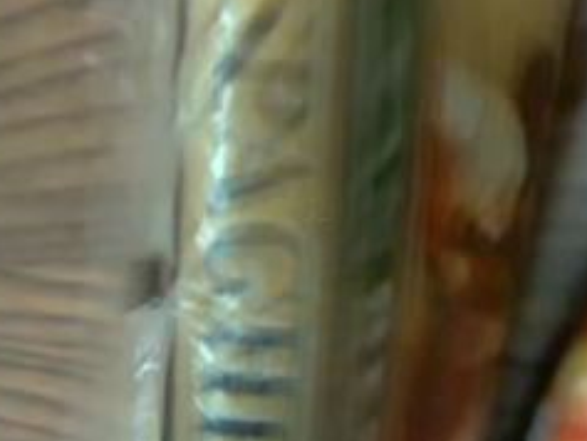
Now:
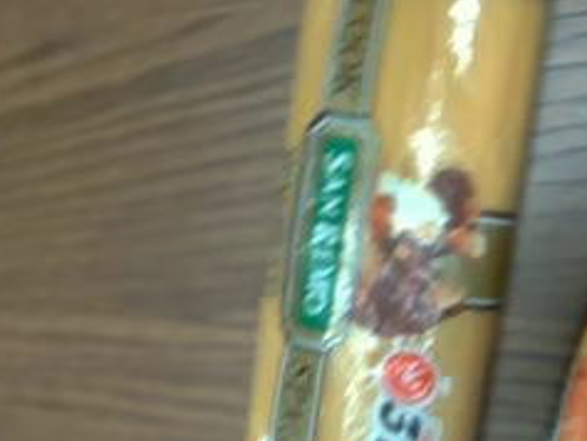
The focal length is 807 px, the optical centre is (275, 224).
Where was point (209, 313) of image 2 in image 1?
[12, 266]
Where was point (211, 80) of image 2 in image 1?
out of view
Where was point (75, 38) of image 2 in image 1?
out of view
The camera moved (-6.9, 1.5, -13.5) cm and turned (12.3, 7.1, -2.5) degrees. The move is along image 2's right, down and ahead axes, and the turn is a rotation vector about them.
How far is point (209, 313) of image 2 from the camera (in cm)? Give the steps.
In image 1: (12, 266)
Lens distortion: small
Corrected for the turn = (12, 266) rotated by (-12.3, -7.1, 2.5) degrees = (-122, 436)
Disparity in x = -122 - 209 = -331 px
Pixels from centre = -122 - 275 = -397 px
Depth = (focal length * move right - pixels from centre * move ahead) / disparity = (807 * (-6.9) - (-397) * (-13.5)) / (-331) = (-5568.3 - 5359.5) / (-331) = -10927.8 / (-331) = 33.0 cm
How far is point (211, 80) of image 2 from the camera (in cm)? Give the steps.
In image 1: out of view, so can't triangulate
Estimated depth ≈ 32.5 cm
